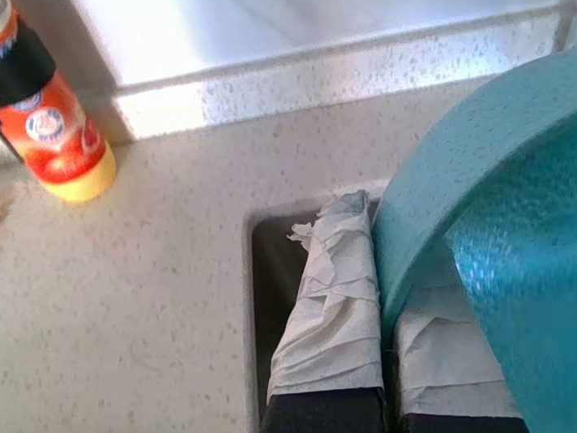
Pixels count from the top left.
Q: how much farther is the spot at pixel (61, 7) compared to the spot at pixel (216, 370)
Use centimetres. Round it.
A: 10 cm
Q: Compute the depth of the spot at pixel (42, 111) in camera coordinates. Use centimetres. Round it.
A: 38 cm
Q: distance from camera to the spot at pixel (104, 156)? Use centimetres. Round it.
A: 43 cm
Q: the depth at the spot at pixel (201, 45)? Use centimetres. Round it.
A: 42 cm
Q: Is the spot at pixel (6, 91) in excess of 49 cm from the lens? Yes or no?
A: No
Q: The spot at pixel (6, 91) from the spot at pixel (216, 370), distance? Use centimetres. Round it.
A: 23 cm
